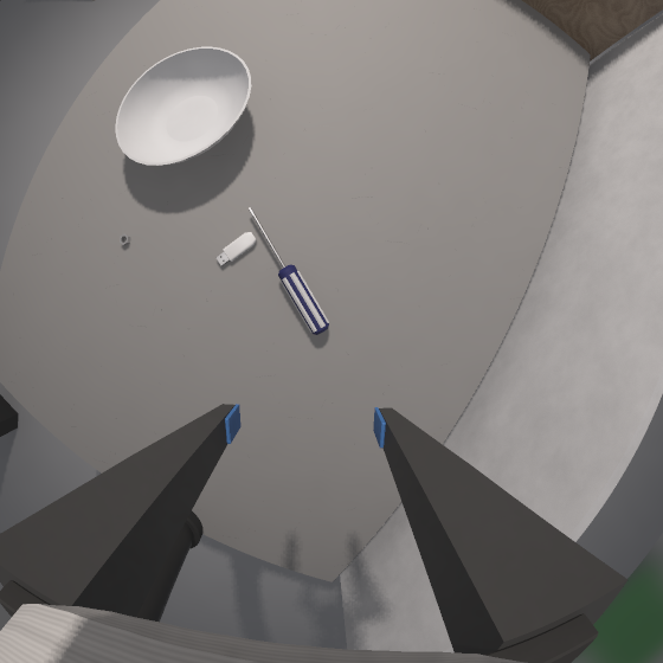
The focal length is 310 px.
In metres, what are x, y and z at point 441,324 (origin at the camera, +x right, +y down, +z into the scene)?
(0.129, -0.008, 0.357)

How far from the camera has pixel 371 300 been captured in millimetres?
349

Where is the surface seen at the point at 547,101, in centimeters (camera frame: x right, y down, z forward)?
(34.6, -36.9, 32.2)

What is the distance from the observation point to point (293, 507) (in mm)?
379

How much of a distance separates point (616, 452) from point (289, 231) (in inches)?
15.07

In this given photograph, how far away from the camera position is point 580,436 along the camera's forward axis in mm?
207

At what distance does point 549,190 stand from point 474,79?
193mm

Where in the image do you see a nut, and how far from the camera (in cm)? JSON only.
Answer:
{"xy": [122, 239], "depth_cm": 32.2}

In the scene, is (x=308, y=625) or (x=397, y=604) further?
(x=308, y=625)

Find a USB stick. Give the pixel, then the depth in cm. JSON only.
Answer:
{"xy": [237, 248], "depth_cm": 32.8}

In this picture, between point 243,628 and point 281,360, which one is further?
point 243,628

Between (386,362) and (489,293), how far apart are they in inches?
6.17

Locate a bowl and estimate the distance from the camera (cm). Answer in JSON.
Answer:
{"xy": [182, 105], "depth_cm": 30.3}

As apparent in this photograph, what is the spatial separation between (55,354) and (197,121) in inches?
15.06

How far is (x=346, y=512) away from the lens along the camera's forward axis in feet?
1.257

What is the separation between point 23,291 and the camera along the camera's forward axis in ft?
1.055

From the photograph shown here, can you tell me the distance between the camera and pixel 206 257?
335 millimetres

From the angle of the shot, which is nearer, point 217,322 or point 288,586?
point 217,322

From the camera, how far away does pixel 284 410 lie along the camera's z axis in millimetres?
361

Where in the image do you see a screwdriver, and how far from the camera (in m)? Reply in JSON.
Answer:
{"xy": [298, 291], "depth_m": 0.323}

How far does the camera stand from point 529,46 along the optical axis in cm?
30.6
